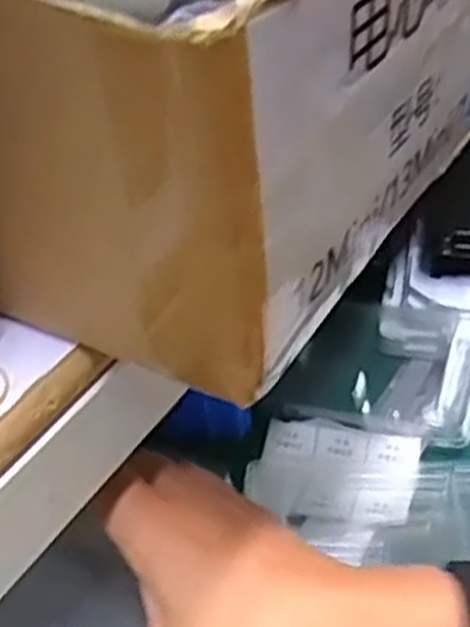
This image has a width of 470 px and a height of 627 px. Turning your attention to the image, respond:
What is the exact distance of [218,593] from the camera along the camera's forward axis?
30.9 centimetres

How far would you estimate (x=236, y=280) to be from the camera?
0.772 ft

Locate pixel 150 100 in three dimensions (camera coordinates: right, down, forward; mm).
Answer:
(-18, -47, 206)

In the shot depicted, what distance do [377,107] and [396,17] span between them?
26mm

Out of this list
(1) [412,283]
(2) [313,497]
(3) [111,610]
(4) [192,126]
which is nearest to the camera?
(4) [192,126]

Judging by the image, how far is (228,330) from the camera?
0.807 ft

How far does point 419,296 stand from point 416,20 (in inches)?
13.41

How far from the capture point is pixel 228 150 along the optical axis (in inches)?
8.44

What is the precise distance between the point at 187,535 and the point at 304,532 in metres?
0.19

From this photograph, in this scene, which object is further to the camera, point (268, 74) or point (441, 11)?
point (441, 11)

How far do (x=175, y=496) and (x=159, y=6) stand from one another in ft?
0.63

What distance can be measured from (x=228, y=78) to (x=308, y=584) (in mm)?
189

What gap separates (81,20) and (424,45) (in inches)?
5.03

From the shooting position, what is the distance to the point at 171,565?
1.044 feet

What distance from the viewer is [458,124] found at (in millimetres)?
347

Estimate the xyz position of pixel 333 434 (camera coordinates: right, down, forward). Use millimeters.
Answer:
(61, 75, 544)

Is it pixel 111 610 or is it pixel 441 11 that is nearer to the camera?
pixel 441 11

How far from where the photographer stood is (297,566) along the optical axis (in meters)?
0.32

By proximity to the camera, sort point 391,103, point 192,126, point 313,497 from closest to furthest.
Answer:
point 192,126 < point 391,103 < point 313,497

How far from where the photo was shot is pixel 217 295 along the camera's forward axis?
0.24 metres

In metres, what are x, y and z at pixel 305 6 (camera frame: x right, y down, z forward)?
(0.017, -0.071, 0.214)

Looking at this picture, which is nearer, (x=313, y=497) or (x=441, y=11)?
(x=441, y=11)

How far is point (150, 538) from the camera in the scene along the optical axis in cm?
32.7
